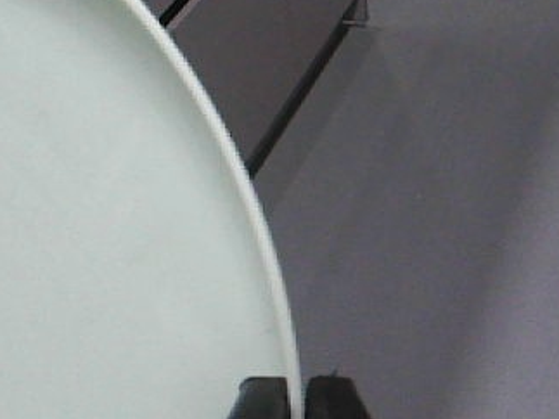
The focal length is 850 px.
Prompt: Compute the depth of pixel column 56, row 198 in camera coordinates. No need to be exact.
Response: approx. 17 centimetres

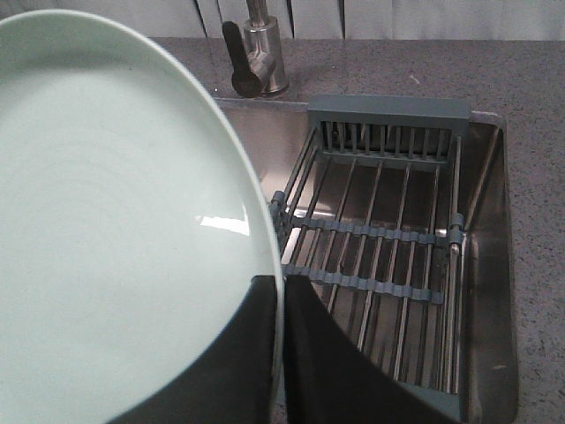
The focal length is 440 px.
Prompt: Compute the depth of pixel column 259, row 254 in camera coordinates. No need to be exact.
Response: approx. 15 centimetres

